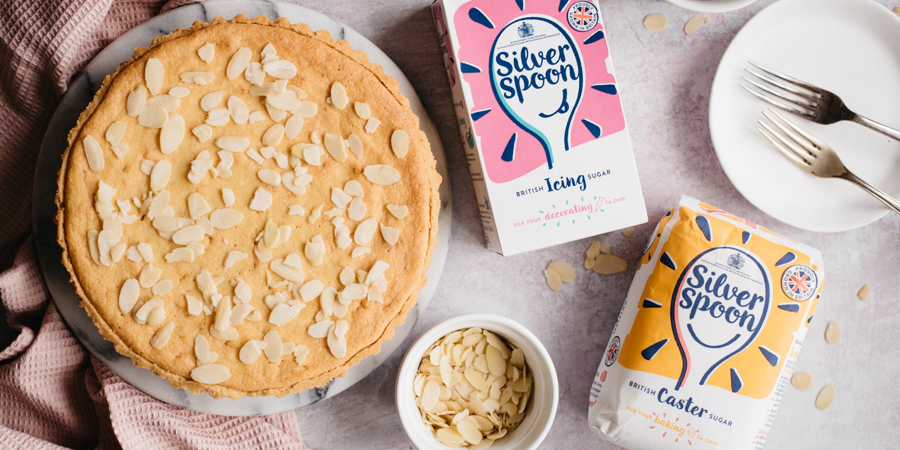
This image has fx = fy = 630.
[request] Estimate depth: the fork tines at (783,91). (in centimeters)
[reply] Depth: 43 centimeters.
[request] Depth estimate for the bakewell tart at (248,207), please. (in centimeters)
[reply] I'd estimate 35 centimeters.
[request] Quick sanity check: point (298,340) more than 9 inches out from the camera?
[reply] Yes
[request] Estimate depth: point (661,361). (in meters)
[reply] The depth is 0.39 meters.
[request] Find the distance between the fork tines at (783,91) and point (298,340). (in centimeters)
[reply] About 36 centimeters apart.
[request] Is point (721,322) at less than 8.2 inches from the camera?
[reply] No
